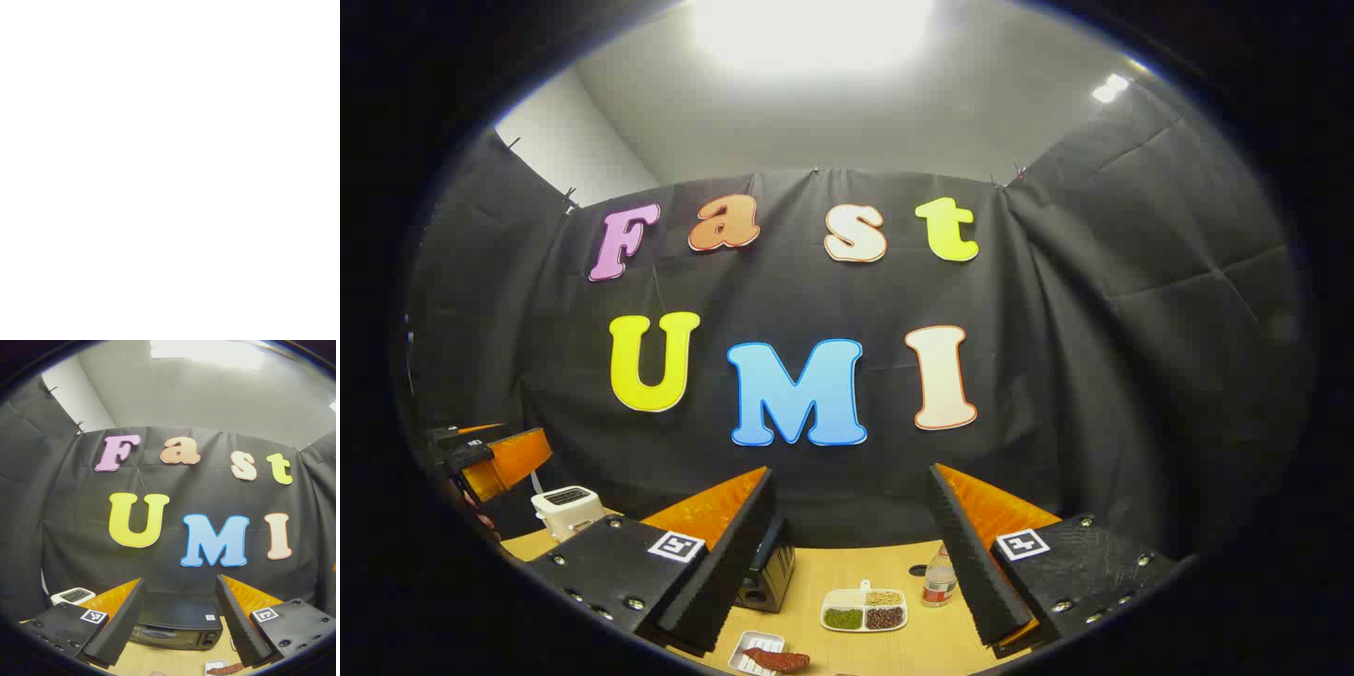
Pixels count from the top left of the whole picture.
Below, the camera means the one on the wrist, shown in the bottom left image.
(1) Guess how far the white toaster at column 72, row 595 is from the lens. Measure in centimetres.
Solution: about 47.2cm
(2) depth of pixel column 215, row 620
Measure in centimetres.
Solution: about 36.6cm
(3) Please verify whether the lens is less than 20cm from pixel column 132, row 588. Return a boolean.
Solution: true
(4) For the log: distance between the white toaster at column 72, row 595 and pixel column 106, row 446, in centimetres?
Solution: about 108.3cm
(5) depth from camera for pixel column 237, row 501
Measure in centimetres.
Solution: about 77.5cm
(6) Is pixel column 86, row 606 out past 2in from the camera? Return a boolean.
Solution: true
